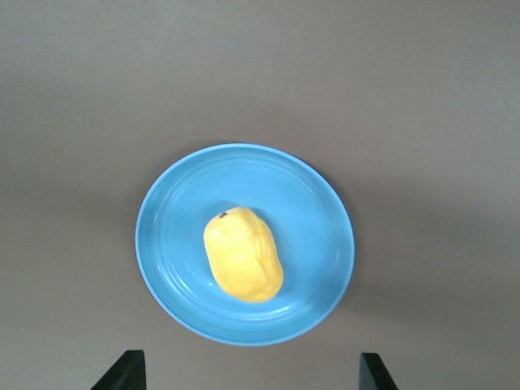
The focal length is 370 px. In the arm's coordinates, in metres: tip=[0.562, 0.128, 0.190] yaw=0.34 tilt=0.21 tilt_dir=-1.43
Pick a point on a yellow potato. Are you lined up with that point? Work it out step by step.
Yellow potato: pixel (238, 239)
Where the gripper would land: (273, 238)
Gap right in the picture ≈ -0.028 m
Gap up in the picture ≈ 0.006 m
Picture right, in the arm's axes = (cos(yaw), sin(yaw)) = (cos(0.34), sin(0.34)) = (0.943, 0.333)
Picture up, in the arm's axes = (-sin(yaw), cos(yaw)) = (-0.333, 0.943)
Move = gap right × picture right + gap up × picture up = -0.028 × (0.943, 0.333) + 0.006 × (-0.333, 0.943) = (-0.028, -0.004) m
New position = tip + move = (0.562, 0.128) + (-0.028, -0.004) = (0.534, 0.124) m
Distance to move = √((-0.028)² + (-0.004)²) = 0.028 m
Lined up (within 0.02 m)? 0.028 ≥ 0.02, so no
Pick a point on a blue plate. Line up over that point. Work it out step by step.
Blue plate: pixel (216, 179)
Where the gripper would land: (273, 238)
Gap right in the picture ≈ -0.052 m
Gap up in the picture ≈ 0.047 m
Picture right, in the arm's axes = (cos(yaw), sin(yaw)) = (cos(0.34), sin(0.34)) = (0.943, 0.333)
Picture up, in the arm's axes = (-sin(yaw), cos(yaw)) = (-0.333, 0.943)
Move = gap right × picture right + gap up × picture up = -0.052 × (0.943, 0.333) + 0.047 × (-0.333, 0.943) = (-0.065, 0.027) m
New position = tip + move = (0.562, 0.128) + (-0.065, 0.027) = (0.497, 0.155) m
Distance to move = √((-0.065)² + 0.027²) = 0.070 m
Already lined up (within 0.02 m)? 0.070 ≥ 0.02, so no
